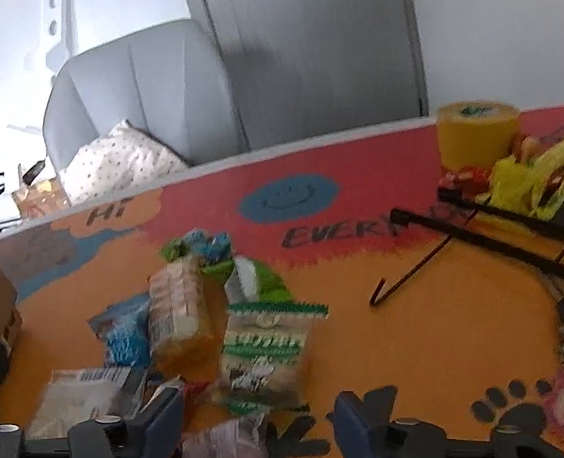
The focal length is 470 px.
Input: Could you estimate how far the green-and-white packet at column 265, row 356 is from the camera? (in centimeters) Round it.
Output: Close to 25 cm.
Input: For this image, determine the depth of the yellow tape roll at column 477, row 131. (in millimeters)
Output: I'd estimate 384 mm.
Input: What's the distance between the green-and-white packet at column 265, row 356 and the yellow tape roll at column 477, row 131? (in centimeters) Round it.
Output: Just about 27 cm.
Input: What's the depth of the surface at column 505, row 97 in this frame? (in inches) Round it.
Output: I'd estimate 46 in.
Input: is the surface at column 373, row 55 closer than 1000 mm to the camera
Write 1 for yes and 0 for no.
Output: 0
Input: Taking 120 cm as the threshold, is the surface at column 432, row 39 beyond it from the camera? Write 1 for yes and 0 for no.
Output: 1
